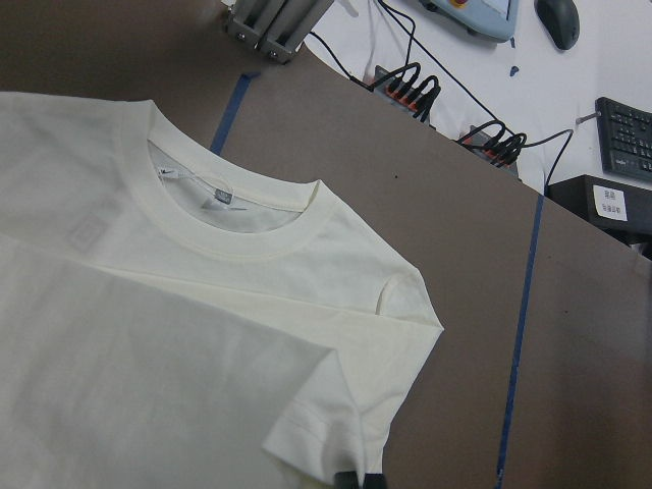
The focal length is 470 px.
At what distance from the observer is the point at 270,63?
45.8 cm

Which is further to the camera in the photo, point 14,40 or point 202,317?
point 14,40

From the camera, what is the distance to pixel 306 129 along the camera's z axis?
0.47 meters

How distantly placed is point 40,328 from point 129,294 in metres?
0.06

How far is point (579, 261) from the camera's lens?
2.069ft

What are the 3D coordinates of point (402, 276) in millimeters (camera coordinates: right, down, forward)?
(79, 30, 492)

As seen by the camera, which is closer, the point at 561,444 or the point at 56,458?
the point at 56,458

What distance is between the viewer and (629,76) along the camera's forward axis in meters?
0.97

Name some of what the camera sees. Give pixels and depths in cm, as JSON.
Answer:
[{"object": "cuff", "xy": [326, 428], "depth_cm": 21.3}, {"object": "collar", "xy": [234, 238], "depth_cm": 41.4}]

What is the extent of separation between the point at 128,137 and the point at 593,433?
0.62 metres

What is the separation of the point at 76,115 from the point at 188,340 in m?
0.20

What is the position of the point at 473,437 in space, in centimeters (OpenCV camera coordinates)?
(15.5, 20.1, 50.1)

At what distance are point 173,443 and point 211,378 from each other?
4.3 cm

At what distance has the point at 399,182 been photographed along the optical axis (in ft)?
1.67

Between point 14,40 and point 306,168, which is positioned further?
point 306,168

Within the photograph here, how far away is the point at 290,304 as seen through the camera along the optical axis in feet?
1.40

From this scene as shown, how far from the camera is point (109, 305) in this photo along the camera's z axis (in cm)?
32.0

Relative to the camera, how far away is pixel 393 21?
0.68m
